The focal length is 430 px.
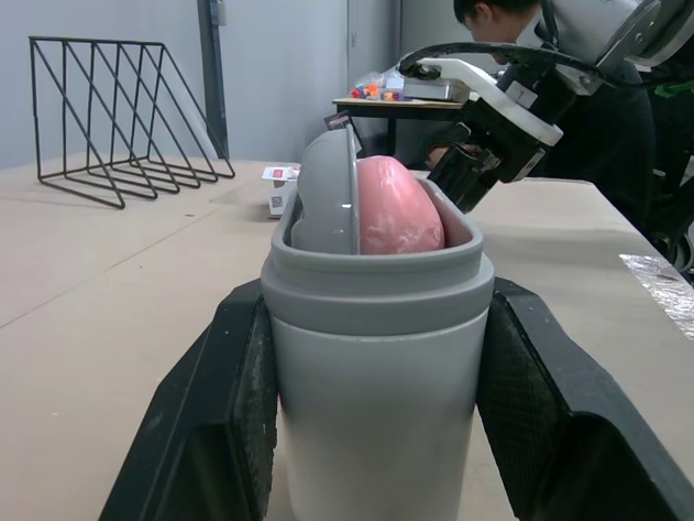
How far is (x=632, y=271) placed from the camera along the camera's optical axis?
0.304 metres

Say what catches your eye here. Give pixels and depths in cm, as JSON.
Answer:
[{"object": "case", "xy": [375, 371], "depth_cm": 6.8}]

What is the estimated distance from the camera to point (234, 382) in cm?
6.0

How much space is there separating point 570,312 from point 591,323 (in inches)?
0.52

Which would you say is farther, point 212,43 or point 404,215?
point 212,43

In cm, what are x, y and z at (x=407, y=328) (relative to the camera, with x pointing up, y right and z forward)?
(-1.0, 0.9, 6.6)

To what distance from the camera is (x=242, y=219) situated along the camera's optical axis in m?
0.399

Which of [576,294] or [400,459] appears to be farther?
[576,294]

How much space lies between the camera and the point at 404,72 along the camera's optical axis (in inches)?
10.72

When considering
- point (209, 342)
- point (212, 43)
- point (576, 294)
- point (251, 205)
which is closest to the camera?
point (209, 342)

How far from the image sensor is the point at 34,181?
54.4 centimetres

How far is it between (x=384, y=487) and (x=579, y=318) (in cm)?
21.5

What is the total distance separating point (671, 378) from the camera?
7.92 inches

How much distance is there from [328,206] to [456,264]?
0.025 metres

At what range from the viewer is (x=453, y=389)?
73 millimetres

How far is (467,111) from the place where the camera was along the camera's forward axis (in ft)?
0.952

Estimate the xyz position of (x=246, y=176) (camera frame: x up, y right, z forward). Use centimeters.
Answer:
(10.4, -12.5, 54.2)

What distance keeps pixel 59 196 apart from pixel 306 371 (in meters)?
0.521
